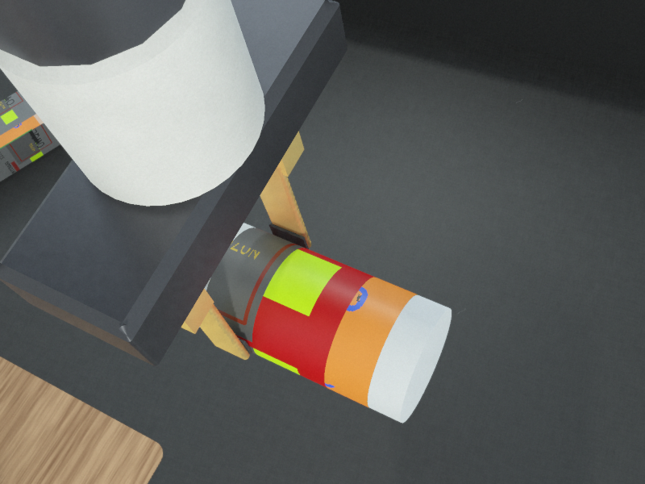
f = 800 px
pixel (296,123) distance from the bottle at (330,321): 9.7 cm
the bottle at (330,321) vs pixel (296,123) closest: pixel (296,123)
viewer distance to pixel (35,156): 68.8 cm
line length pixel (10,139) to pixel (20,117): 2.3 cm
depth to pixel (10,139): 65.7 cm
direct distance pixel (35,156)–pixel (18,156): 1.7 cm
